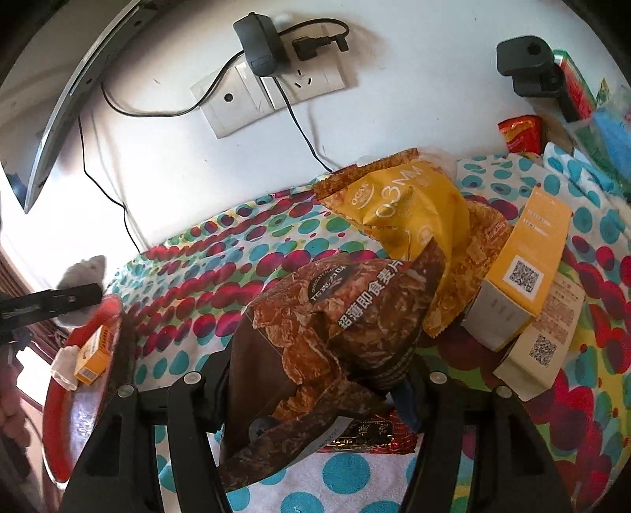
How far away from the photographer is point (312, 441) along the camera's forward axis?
0.195ft

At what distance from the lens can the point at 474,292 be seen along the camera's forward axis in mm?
124

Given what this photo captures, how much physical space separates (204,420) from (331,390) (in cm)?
4.3

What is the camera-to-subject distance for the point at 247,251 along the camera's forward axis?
26.3cm

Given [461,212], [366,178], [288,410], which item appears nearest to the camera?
[288,410]

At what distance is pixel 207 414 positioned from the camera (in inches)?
2.46

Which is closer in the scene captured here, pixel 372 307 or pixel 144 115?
pixel 372 307

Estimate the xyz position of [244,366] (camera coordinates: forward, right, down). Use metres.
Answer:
(0.075, -0.024, 0.033)

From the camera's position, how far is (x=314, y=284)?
0.082m

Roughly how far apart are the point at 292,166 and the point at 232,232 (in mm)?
118

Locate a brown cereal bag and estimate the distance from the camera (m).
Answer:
(335, 328), 0.067 m

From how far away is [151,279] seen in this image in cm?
32.5

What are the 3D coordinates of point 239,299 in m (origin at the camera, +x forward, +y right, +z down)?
(0.210, -0.067, 0.028)

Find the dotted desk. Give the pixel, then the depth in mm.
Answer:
(221, 284), 238 mm

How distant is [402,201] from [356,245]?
78mm

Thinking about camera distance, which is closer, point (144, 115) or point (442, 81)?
point (442, 81)

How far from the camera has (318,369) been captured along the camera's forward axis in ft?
0.214

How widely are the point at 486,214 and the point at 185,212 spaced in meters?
0.392

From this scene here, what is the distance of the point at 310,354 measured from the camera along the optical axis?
68mm
